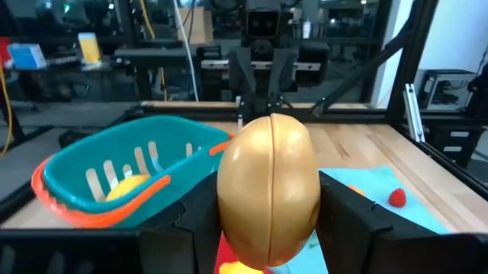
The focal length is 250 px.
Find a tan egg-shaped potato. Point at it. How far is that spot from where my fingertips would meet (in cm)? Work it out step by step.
Where the fingertips would meet: at (269, 182), depth ≈ 11.0 cm
Tan egg-shaped potato: at (268, 183), depth ≈ 7.8 cm
Forward = object depth - fingertip depth = 7.8 - 11.0 = -3.2 cm
Right of the fingertips ≈ -0.3 cm
Down from the fingertips ≈ -0.5 cm
Distance = sqrt(forward^2 + right^2 + down^2) = sqrt((-3.2)^2 + (-0.3)^2 + (-0.5)^2) = 3.3 cm
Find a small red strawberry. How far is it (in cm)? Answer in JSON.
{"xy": [397, 200], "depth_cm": 36.0}
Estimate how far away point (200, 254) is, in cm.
6.6
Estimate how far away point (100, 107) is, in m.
3.271
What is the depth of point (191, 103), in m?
0.794
